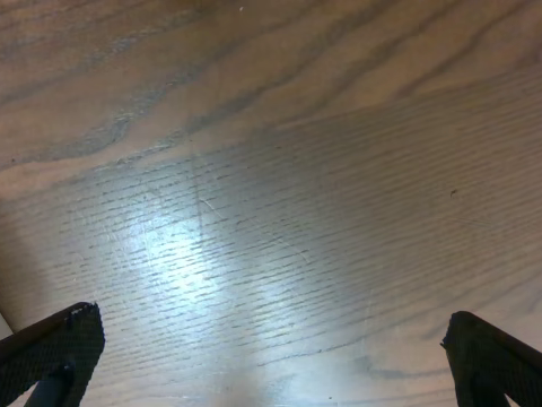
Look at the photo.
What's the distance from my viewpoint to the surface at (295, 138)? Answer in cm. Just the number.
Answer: 19.9
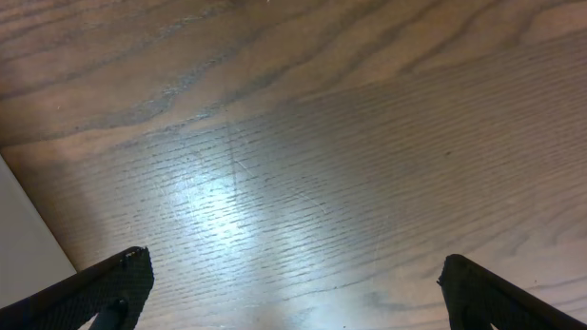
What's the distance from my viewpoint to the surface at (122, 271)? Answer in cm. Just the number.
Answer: 8.4
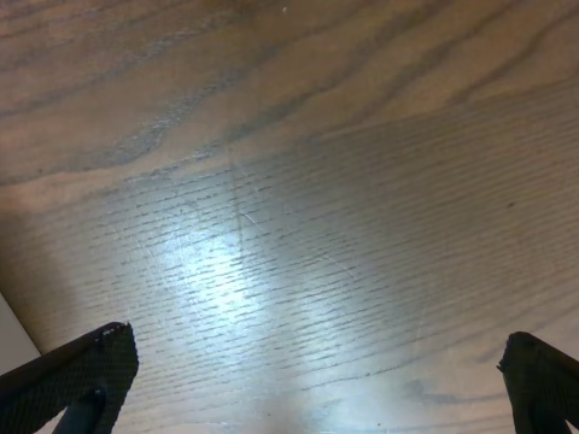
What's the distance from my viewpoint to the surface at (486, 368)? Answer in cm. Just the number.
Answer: 26.4
